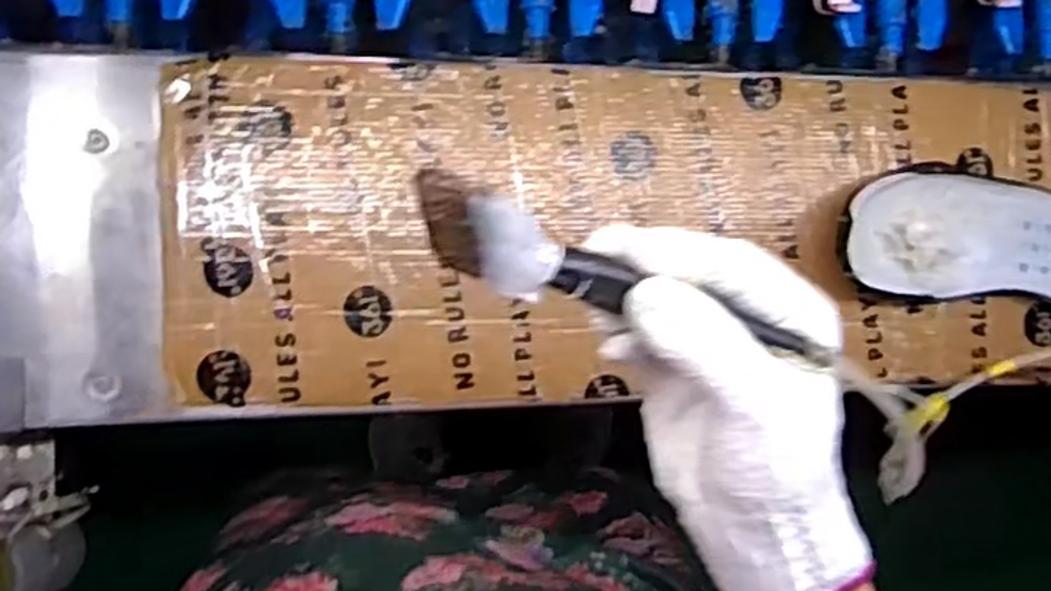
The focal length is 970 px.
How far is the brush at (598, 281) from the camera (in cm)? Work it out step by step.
Edge pixels: (416, 178), (830, 366)
Actual size across the line of sight ~ 16.0 cm
Size in the image = sqrt((830 - 416)**2 + (366 - 178)**2) = 455 px
Distance = focal length * actual size / size in the image = 970 * 16.0 / 455 = 34.1 cm
